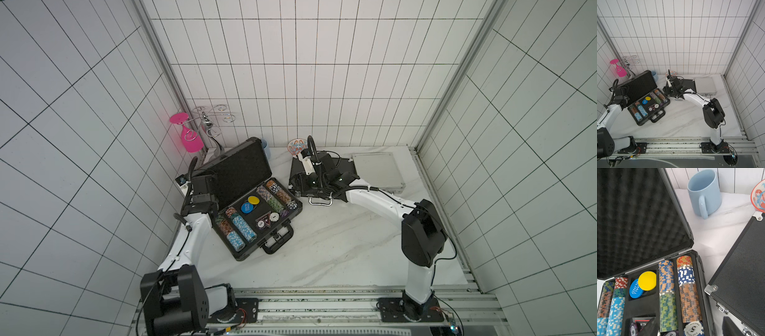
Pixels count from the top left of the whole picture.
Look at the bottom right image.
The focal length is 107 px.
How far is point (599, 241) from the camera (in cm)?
26.3
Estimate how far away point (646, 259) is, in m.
0.30
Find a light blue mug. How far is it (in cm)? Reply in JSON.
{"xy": [703, 192], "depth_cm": 30.4}
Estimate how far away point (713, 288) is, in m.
0.22
